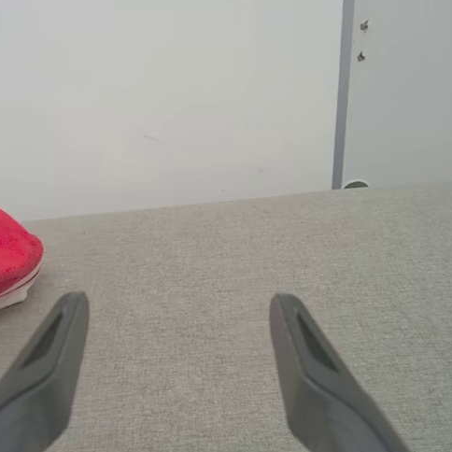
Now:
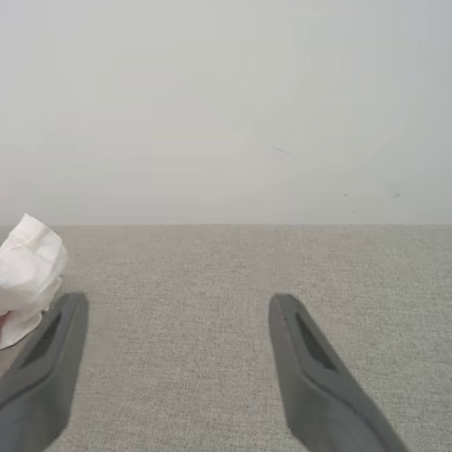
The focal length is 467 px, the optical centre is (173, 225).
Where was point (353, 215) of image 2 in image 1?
[223, 193]
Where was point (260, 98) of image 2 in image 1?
[120, 86]
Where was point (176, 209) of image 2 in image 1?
[53, 204]
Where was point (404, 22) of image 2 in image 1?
[245, 6]
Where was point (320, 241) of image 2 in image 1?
[174, 220]
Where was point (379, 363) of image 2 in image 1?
[208, 327]
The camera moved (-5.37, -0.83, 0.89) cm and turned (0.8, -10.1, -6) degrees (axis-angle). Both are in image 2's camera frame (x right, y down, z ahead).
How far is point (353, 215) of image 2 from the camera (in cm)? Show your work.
Same point in image 1: (223, 193)
Lens distortion: small
Corrected for the turn = (223, 193) rotated by (-0.8, 10.1, 6) degrees = (311, 209)
Shift in x = 311 - 353 = -42 px
Pixels from centre = 311 - 173 = 138 px
Depth = (focal length × move right - pixels from centre × move ahead) / shift = (467 × (-5.37) - 138 × 0.89) / (-42) = (-2507.79 - 122.82) / (-42) = -2630.61 / (-42) = 62.6 cm
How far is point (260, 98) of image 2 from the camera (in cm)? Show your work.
Same point in image 1: (120, 86)
Lens distortion: small
Corrected for the turn = (120, 86) rotated by (-0.8, 10.1, 6) degrees = (217, 93)
Shift in x = 217 - 260 = -43 px
Pixels from centre = 217 - 173 = 44 px
Depth = (focal length × move right - pixels from centre × move ahead) / shift = (467 × (-5.37) - 44 × 0.89) / (-43) = (-2507.79 - 39.16) / (-43) = -2546.95 / (-43) = 59.2 cm
